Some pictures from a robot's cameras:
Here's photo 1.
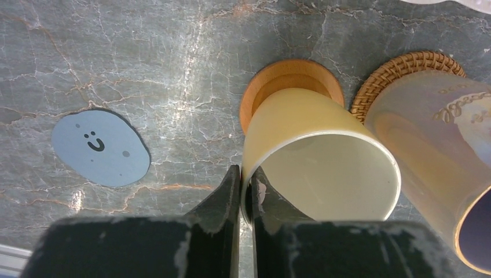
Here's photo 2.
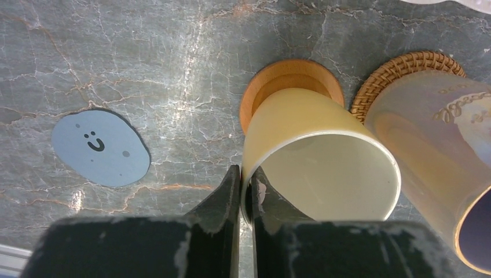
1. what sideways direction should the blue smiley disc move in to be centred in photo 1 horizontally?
Right
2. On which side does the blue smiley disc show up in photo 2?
Left
